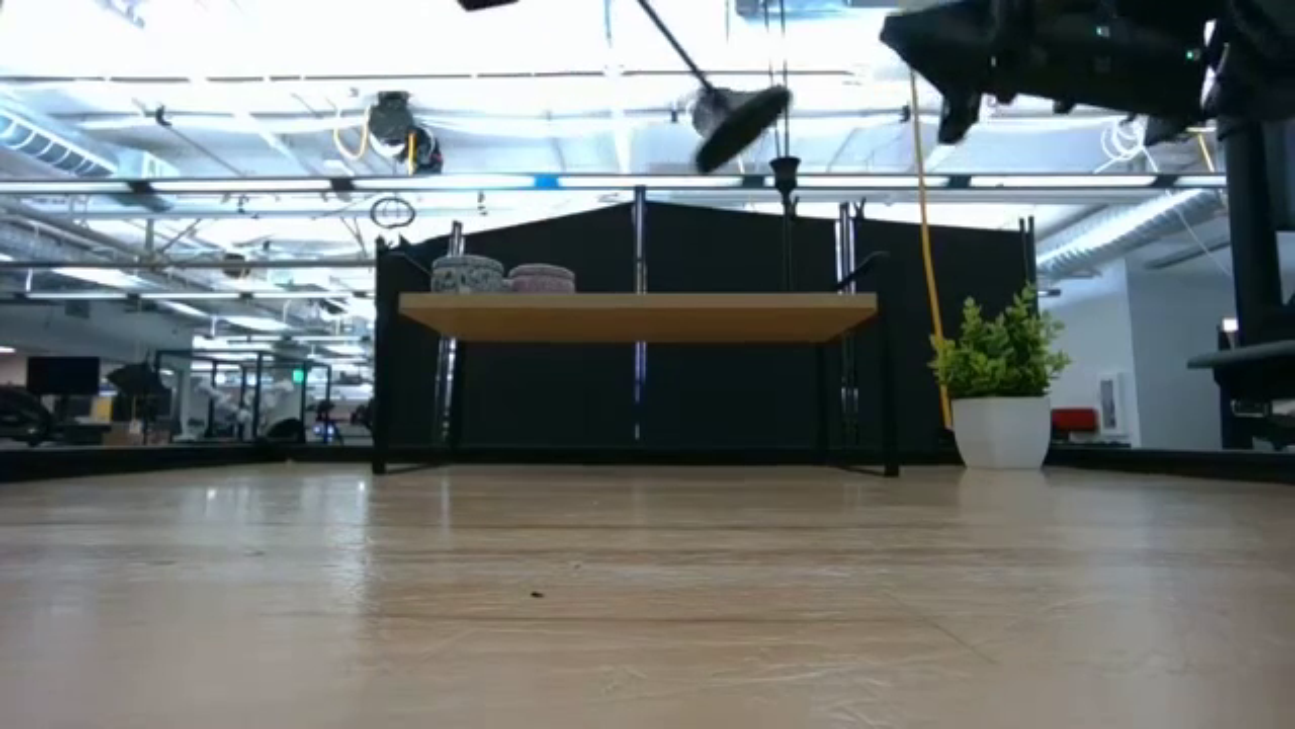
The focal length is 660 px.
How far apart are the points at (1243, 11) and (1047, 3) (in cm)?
12.8
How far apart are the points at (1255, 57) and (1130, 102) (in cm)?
6.7
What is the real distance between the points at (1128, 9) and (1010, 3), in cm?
11.9
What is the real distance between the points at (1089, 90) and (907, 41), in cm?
12.7
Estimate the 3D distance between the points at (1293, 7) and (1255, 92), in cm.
4.8
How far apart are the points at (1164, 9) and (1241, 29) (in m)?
0.06
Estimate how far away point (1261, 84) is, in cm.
40.8
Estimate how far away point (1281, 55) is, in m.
0.39
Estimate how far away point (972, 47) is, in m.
0.45
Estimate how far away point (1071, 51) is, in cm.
44.3
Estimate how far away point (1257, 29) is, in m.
0.40
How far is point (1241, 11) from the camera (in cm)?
40.6
